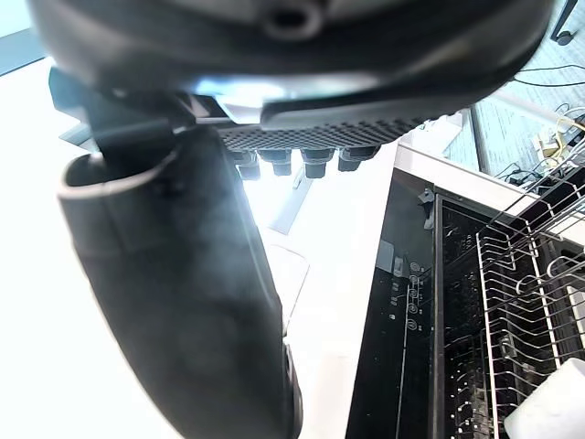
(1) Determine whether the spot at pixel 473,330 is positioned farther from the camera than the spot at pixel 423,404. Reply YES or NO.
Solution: YES
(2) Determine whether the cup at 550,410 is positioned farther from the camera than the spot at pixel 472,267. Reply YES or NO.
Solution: NO
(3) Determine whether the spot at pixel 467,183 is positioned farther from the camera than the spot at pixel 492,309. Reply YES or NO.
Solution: YES
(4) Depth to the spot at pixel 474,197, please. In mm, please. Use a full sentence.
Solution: The spot at pixel 474,197 is at a depth of 624 mm.
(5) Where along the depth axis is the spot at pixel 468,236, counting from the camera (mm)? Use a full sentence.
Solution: In this image, the depth of the spot at pixel 468,236 is roughly 546 mm.
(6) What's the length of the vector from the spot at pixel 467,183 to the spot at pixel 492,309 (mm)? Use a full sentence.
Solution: Measured in 3D, the distance from the spot at pixel 467,183 to the spot at pixel 492,309 is 313 mm.
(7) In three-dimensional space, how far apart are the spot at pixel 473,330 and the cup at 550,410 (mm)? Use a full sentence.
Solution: The cup at 550,410 lies at a distance from the spot at pixel 473,330 of about 135 mm.
